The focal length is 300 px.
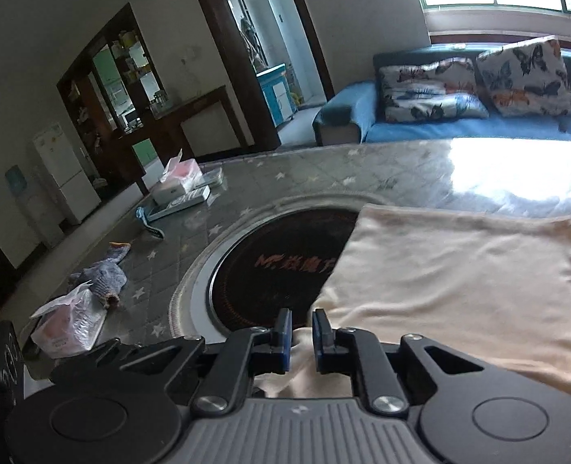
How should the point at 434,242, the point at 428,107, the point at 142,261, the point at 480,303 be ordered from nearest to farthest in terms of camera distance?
the point at 480,303
the point at 434,242
the point at 142,261
the point at 428,107

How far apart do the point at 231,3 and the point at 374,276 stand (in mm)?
4261

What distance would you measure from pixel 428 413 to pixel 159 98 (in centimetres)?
308.5

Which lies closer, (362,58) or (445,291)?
(445,291)

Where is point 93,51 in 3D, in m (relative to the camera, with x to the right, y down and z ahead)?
(-2.628, -2.454, 2.907)

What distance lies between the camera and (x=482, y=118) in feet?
4.286

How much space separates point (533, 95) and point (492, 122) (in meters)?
0.435

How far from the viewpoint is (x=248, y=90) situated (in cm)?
249.6

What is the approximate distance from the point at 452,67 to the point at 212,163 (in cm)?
159.0

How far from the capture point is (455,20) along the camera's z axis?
1.745m

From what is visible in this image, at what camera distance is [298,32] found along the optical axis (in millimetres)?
3681

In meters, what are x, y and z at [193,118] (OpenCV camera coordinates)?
(-0.874, -1.081, 2.627)

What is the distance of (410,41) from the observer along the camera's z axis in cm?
163.3

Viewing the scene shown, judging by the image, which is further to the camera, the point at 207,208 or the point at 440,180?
the point at 207,208

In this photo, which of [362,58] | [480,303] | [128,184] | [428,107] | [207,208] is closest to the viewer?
[480,303]

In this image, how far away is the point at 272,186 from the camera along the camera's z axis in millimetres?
571

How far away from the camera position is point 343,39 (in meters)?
1.820

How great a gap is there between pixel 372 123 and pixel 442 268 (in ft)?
4.750

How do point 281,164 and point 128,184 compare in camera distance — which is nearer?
point 281,164

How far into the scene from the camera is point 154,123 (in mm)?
2326

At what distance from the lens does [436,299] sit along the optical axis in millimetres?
251

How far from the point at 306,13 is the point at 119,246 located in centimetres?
209.0

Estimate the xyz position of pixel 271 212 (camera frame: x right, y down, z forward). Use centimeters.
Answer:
(-2.3, -3.1, 49.4)
